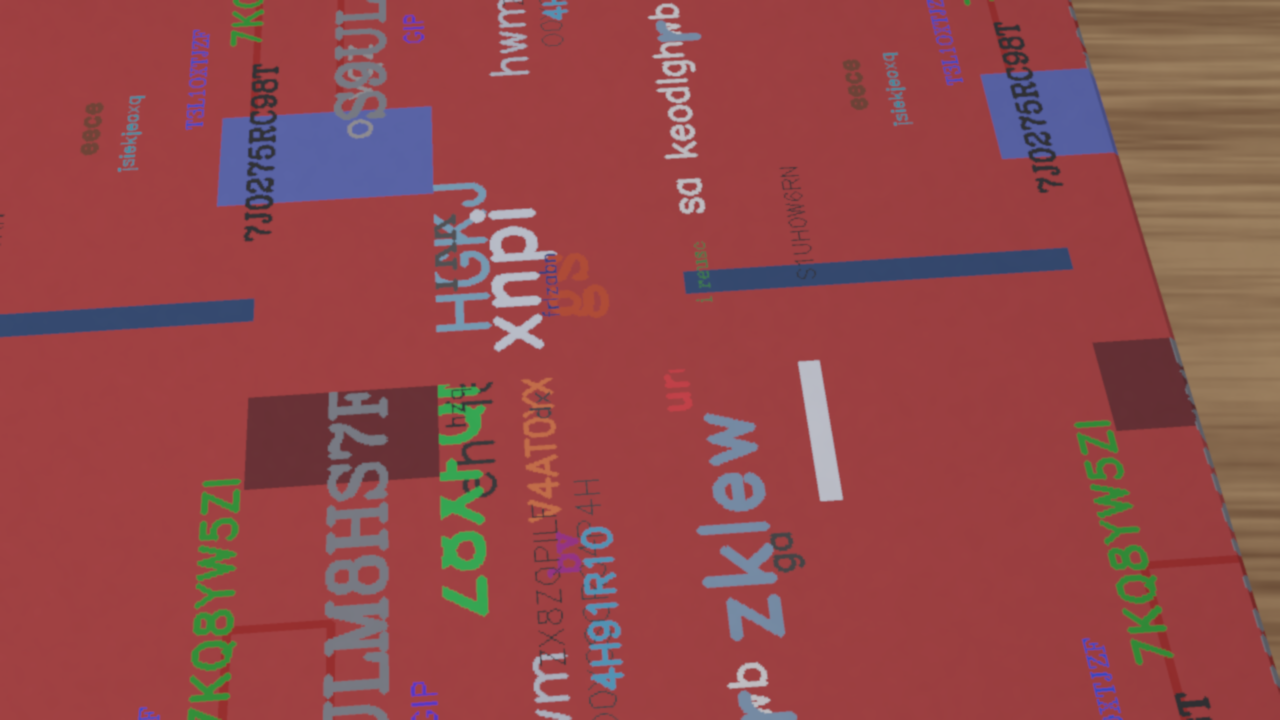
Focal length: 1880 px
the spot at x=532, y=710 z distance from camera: 19.9 centimeters
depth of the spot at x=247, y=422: 22.0 centimeters
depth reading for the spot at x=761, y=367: 22.5 centimeters
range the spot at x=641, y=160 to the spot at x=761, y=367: 3.6 centimeters
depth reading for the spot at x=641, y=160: 24.4 centimeters
